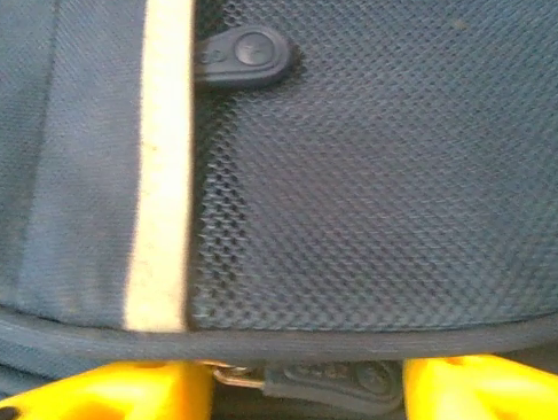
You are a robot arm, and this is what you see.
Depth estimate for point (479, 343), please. The photo places point (479, 343) at a depth of 76 millimeters.
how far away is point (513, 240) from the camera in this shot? The estimated depth of point (513, 240) from the camera is 80 millimeters.
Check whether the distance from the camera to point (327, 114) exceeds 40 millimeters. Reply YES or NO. YES
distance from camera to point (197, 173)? Measured from the camera, point (197, 173) is 83 millimeters away.
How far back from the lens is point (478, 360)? The range from the camera to point (478, 360) is 77 millimeters.
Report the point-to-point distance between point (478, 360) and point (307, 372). Point (478, 360) and point (307, 372) sit about 30 millimeters from each other.
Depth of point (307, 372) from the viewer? The camera is separated from point (307, 372) by 83 millimeters.
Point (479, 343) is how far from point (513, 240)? Straight-line distance, point (513, 240) to point (479, 343): 20 millimeters.
